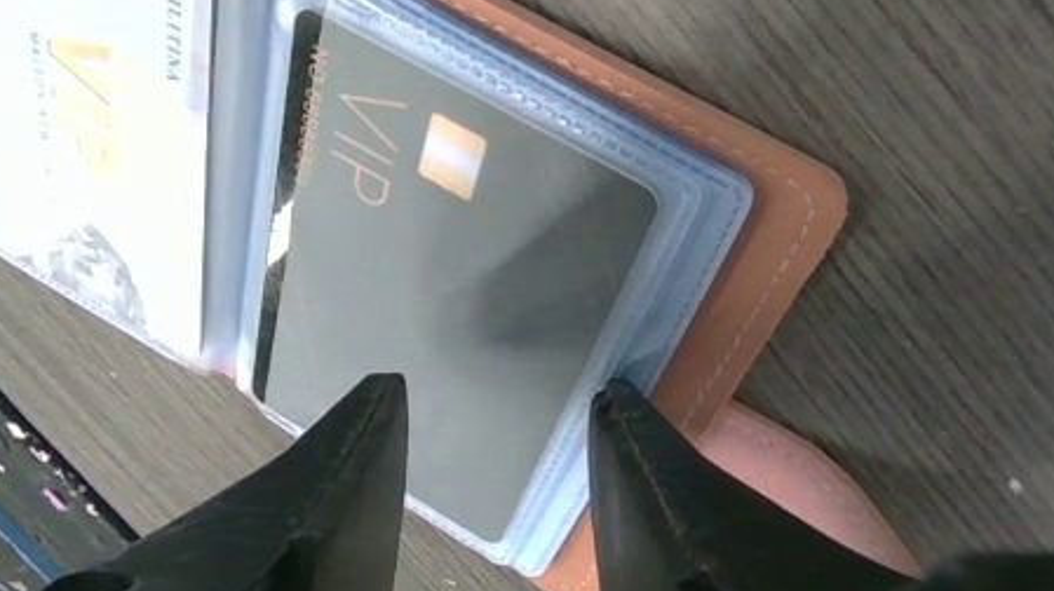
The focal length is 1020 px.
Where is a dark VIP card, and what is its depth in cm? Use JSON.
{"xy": [461, 233], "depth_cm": 14.1}
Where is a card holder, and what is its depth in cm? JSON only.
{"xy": [721, 261], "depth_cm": 12.7}
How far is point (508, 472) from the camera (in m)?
0.166
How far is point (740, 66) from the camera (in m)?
0.118
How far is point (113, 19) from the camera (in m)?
0.147
